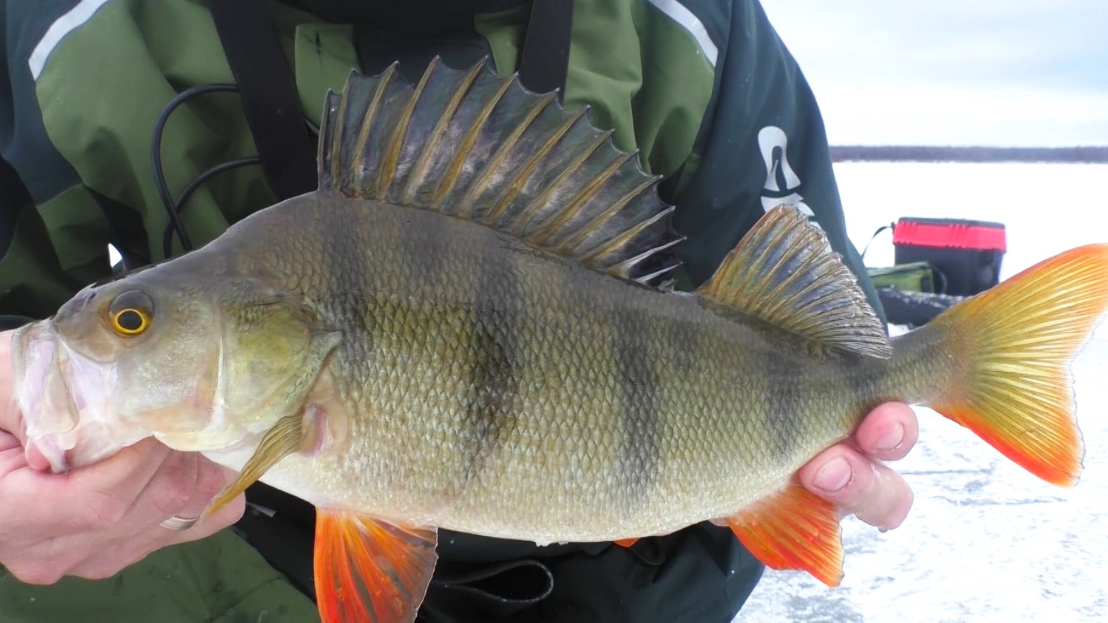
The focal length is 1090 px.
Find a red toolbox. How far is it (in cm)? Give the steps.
Location: (953, 250)
Edge pixels: (893, 234), (999, 265)
Size in pixels = sqrt((999 - 893)**2 + (265 - 234)**2) = 110 px
Physical size ~ 37.0 cm
Distance from the camera = focal length * physical size / size in pixels = 1090 * 37.0 / 110 = 366.6 cm
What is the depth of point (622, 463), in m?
1.051
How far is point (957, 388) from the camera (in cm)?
117.6
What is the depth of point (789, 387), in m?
1.129
